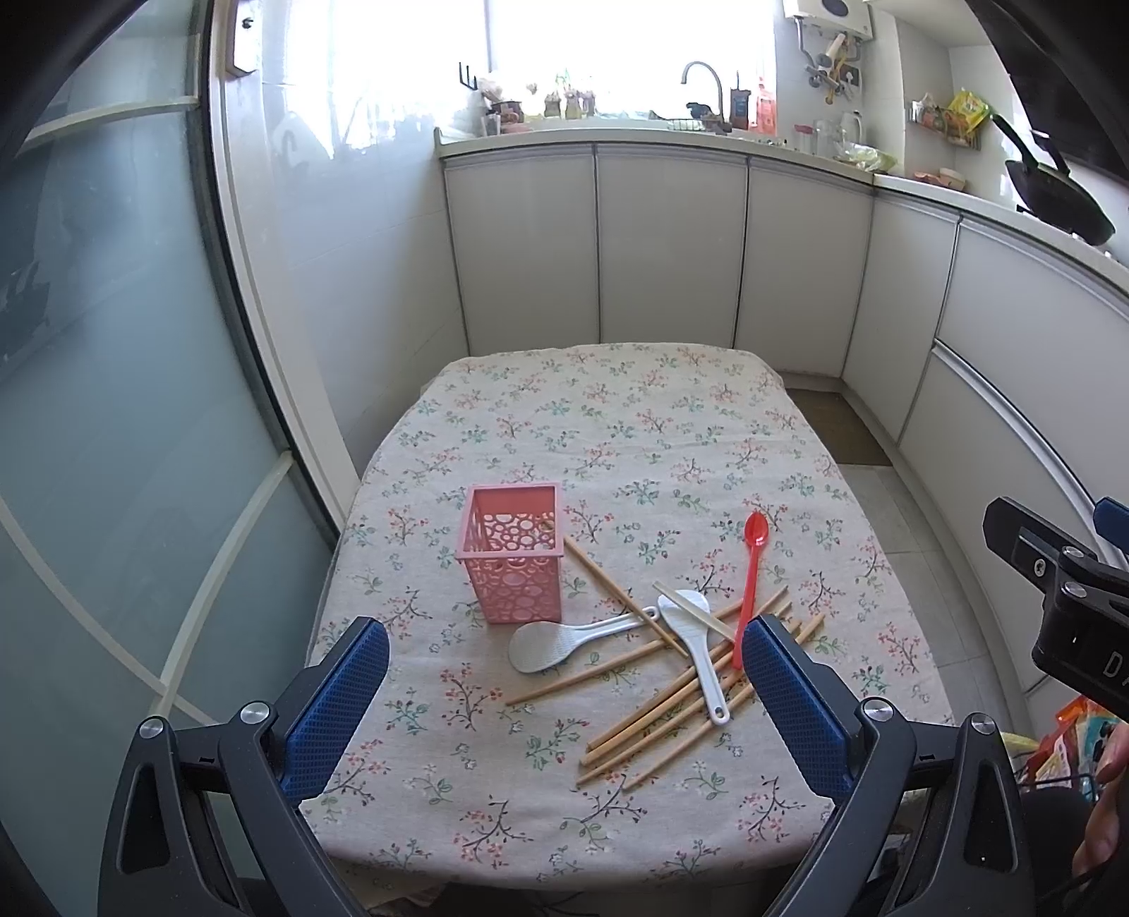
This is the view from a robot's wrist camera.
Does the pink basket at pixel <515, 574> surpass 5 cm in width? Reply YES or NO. YES
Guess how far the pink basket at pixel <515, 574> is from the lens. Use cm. That's 32.5 cm.
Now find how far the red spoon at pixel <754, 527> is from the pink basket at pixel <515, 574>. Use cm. I'd say 26.4 cm.
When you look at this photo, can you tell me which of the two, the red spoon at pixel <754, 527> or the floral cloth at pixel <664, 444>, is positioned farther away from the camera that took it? The floral cloth is deeper.
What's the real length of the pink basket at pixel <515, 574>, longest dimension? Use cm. Approximately 12.1 cm.
